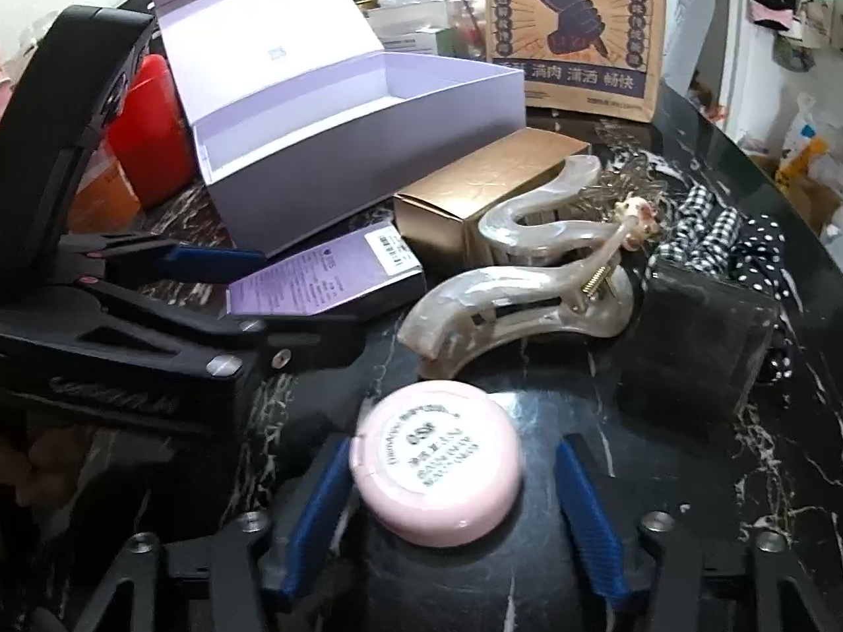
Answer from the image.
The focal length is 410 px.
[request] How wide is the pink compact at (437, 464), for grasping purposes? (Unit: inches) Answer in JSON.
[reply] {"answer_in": 1.8}
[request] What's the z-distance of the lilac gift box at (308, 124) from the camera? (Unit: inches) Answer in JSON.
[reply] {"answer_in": 14.5}
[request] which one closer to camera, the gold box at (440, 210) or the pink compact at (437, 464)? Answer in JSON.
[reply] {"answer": "pink compact"}
